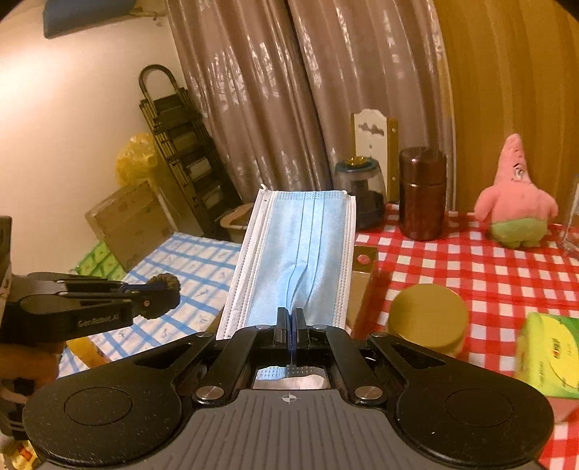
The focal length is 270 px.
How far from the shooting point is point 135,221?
1.341 m

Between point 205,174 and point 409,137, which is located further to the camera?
point 205,174

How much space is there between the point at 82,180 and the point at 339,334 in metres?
1.910

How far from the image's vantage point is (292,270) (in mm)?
178

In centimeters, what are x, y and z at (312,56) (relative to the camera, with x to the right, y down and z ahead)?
(13.7, -110.3, 125.0)

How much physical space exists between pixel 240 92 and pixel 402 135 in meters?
1.106

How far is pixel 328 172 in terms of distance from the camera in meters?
1.700

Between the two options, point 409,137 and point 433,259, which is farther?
point 409,137

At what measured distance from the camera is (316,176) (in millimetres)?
1699

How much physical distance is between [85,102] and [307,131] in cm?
153.1

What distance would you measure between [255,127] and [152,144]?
0.742 meters

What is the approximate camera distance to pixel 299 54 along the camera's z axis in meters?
1.294

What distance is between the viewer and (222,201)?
88.96 inches

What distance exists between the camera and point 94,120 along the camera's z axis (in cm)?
132.6

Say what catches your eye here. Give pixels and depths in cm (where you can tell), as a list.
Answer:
- yellow-green packet (550,351)
- blue face mask (297,253): 18.7 cm
- pink starfish plush (514,195): 39.3 cm
- gold-lidded jar (429,315): 25.0 cm

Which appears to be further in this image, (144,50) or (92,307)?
(144,50)

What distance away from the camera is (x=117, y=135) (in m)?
1.507

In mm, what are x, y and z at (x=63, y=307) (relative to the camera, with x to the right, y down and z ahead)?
(-135, 34, 118)
